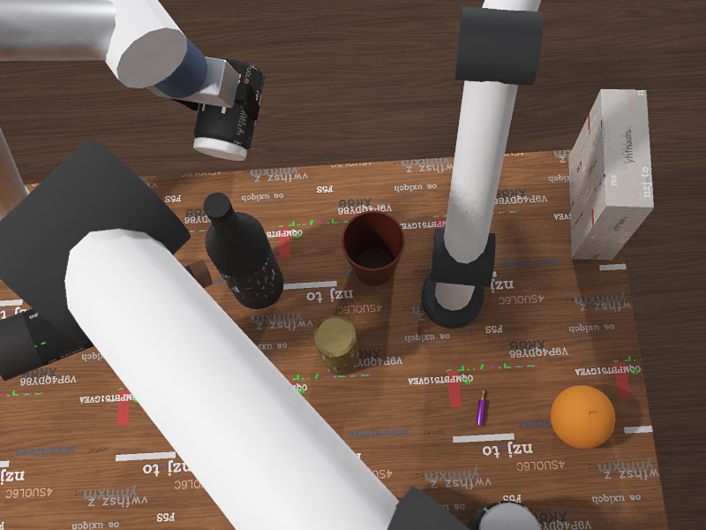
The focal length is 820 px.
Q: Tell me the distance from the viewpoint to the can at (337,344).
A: 1.022 m, roughly.
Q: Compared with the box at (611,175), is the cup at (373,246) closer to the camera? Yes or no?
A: no
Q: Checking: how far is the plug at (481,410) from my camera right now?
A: 1.112 m from the camera.
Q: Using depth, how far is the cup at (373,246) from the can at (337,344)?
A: Looks like 0.218 m.
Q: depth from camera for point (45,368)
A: 1.167 m or so.
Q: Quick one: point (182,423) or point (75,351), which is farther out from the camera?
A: That's point (75,351).
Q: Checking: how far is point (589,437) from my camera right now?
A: 1.040 m or so.
